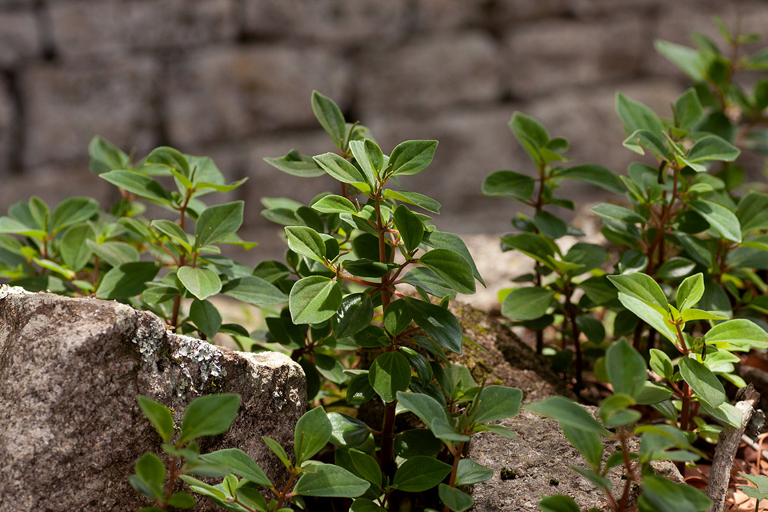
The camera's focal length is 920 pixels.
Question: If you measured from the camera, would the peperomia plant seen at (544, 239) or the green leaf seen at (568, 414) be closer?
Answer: the green leaf

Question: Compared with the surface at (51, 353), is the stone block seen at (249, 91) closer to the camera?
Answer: no

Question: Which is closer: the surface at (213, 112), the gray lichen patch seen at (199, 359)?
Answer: the gray lichen patch seen at (199, 359)

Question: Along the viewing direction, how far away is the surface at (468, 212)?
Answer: ~188 cm

